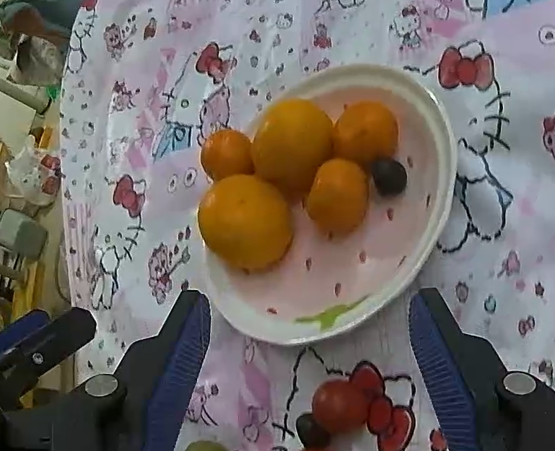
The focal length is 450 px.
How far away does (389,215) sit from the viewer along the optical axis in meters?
0.27

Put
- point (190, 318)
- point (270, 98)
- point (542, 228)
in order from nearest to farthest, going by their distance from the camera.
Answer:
point (190, 318)
point (542, 228)
point (270, 98)

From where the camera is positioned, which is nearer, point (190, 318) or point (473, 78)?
point (190, 318)

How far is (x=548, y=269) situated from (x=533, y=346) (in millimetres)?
40

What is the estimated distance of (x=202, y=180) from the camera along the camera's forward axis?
1.231ft

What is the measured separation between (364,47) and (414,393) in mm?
244

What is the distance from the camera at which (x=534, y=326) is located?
18.6cm

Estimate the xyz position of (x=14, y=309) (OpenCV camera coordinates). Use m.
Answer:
(-1.001, 0.338, 1.467)

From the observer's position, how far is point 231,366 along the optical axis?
11.97 inches

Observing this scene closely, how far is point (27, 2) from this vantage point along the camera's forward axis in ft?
1.60

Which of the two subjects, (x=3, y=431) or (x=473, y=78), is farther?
(x=473, y=78)

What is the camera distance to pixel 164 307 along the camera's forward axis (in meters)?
0.36

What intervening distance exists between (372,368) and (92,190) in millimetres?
428

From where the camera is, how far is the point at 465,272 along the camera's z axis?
0.21 meters

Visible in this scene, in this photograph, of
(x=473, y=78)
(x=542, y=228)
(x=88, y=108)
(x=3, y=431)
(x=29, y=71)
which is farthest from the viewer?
(x=29, y=71)

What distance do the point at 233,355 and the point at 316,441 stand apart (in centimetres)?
9.6

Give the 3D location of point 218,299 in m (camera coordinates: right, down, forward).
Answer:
(-0.040, 0.050, 0.298)

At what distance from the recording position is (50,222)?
1880mm

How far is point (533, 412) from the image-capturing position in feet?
0.22

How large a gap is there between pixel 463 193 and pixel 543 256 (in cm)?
5.8

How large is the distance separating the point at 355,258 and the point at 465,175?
85 millimetres

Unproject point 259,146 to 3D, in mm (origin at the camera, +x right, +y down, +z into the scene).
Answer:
(-12, -53, 298)

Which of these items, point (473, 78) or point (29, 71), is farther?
point (29, 71)
